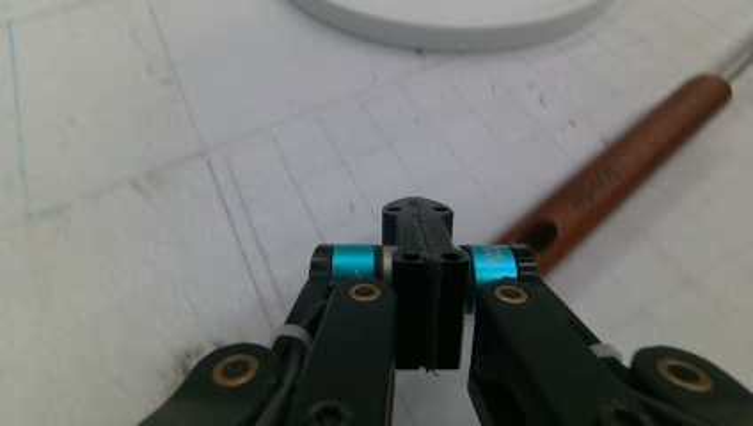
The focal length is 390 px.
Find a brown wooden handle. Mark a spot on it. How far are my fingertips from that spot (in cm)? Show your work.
Where the fingertips would meet: at (409, 238), depth ≈ 11.4 cm
Brown wooden handle: at (558, 224), depth ≈ 12.7 cm
Ahead = object depth - fingertip depth = 12.7 - 11.4 = 1.3 cm
Right of the fingertips ≈ 5.0 cm
Down from the fingertips ≈ -0.4 cm
Straight-line distance = √(ahead² + right² + down²) = √(1.3² + 5.0² + (-0.4)²) = 5.2 cm
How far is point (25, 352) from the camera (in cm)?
11.5
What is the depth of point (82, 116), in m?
0.16
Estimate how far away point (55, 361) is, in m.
0.11
